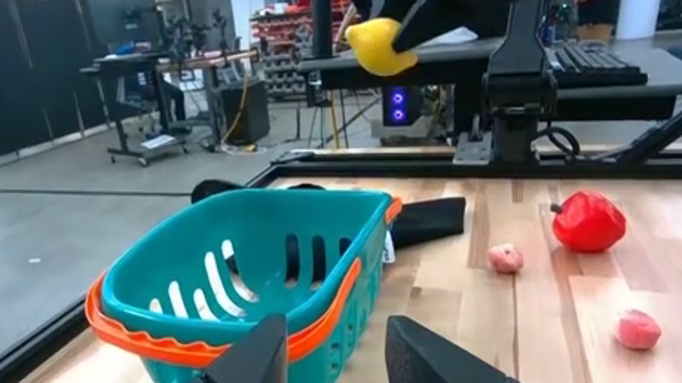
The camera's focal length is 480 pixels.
> Say how far the tool tip is from the red pepper.
a: 0.439 m b: 0.128 m c: 0.237 m
a
